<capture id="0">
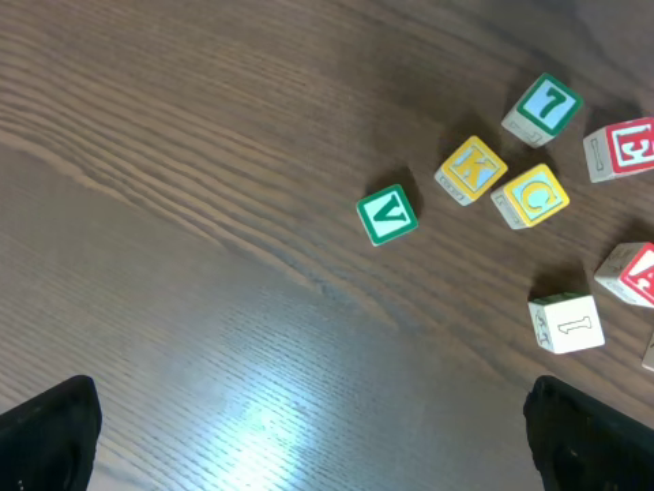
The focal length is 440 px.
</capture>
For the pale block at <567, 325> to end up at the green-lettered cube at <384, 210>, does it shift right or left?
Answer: Left.
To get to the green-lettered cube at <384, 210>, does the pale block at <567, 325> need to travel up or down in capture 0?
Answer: Up.
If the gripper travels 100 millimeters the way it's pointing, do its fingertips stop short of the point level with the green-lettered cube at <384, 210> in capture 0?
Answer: Yes.
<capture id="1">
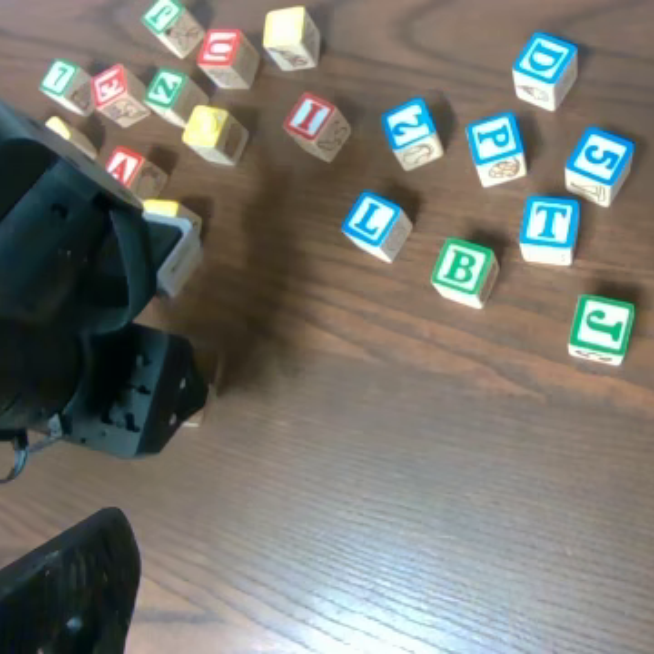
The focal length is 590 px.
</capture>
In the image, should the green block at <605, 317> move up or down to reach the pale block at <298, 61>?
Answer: Up.
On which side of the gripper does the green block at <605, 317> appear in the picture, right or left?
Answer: Right.
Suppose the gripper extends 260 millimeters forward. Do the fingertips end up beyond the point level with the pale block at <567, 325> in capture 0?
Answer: Yes.
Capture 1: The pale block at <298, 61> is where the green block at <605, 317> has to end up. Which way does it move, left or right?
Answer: Left.
